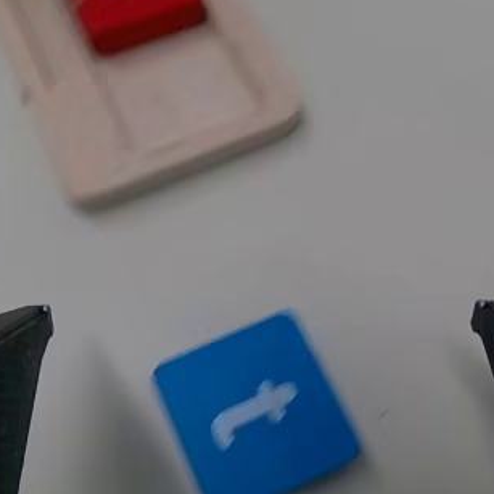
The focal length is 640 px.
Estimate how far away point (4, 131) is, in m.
0.146
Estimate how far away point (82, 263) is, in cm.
13.0
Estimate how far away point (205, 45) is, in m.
0.149
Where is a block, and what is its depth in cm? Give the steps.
Pixel: (255, 411)
Edges: (224, 338), (290, 492)
Span in the image = √((290 - 224)² + (492 - 338)²) = 168 px
Actual span ≈ 2.8 cm
Depth = focal length · actual span / span in the image = 640 · 2.8 / 168 = 10.7 cm
